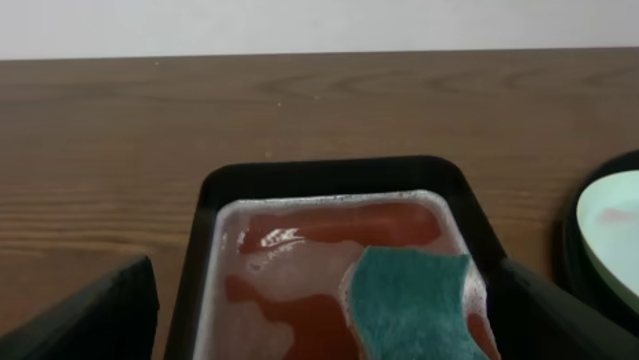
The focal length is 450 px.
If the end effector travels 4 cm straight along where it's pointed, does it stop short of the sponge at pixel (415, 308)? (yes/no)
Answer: Yes
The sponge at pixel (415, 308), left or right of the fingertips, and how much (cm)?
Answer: Right: 5.0 cm
